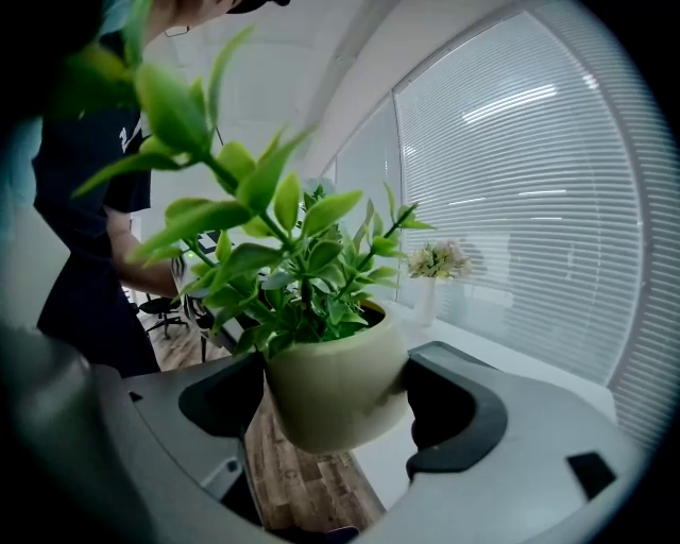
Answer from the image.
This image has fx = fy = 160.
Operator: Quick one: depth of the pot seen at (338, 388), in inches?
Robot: About 2.7 in
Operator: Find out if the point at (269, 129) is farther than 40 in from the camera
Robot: Yep
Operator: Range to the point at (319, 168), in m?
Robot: About 2.421 m
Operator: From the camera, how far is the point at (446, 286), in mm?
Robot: About 673 mm
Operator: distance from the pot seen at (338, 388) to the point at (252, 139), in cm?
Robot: About 365.9 cm
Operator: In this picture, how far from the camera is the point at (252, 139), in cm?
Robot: About 224.0 cm
